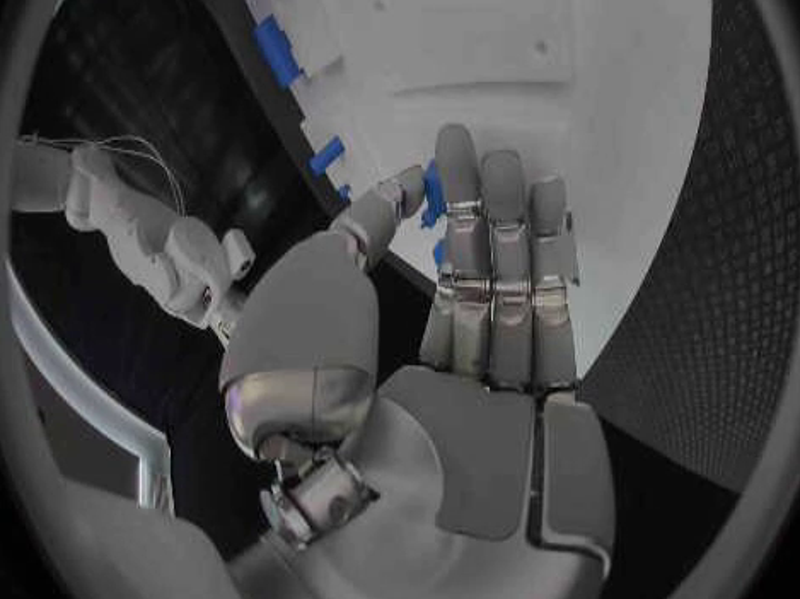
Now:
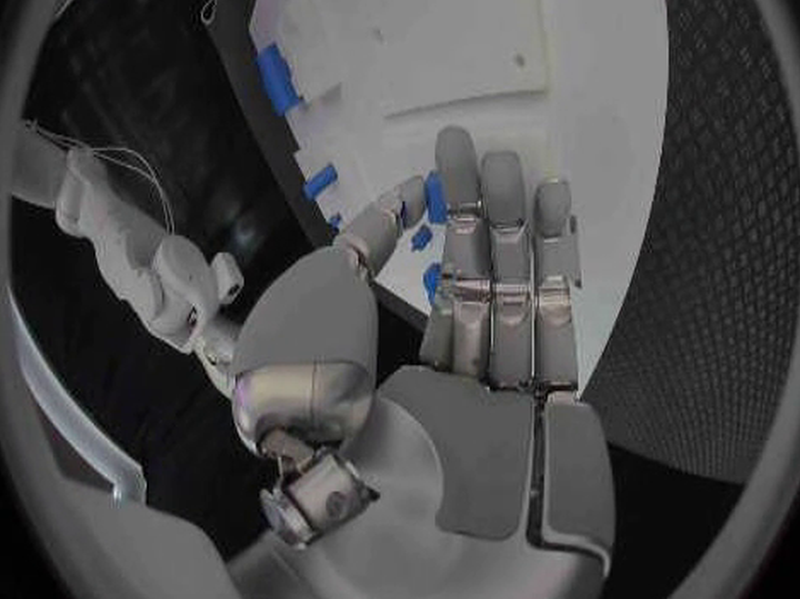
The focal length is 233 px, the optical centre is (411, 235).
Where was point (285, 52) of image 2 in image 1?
[283, 24]
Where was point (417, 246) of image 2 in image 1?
[425, 224]
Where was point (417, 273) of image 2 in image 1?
[426, 247]
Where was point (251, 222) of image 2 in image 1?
[263, 185]
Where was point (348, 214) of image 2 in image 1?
[356, 187]
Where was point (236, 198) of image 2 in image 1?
[246, 163]
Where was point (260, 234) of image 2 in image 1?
[272, 197]
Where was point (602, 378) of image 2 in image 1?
[604, 371]
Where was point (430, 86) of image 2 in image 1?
[439, 65]
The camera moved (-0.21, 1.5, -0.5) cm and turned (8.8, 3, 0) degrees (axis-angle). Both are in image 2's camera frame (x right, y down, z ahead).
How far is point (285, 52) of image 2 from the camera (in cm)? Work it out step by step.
Match in image 1: (283, 24)
Lens distortion: too large to triangulate
Depth ≈ 17.9 cm
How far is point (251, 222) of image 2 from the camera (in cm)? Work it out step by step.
Match in image 1: (263, 185)
Lens distortion: too large to triangulate
Depth ≈ 59.3 cm
